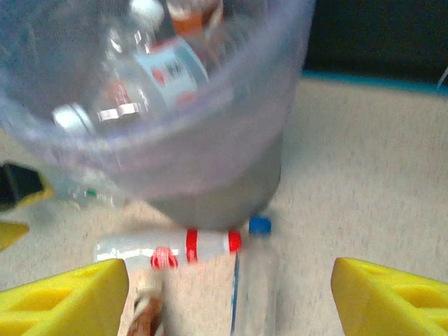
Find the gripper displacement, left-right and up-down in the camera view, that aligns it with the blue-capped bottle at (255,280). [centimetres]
Slide 4.0 centimetres right and 22.7 centimetres down.
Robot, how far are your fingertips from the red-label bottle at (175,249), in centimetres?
About 29.1 centimetres straight-line.
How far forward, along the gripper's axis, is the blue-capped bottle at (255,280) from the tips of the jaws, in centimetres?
About 20.1 centimetres along the axis.
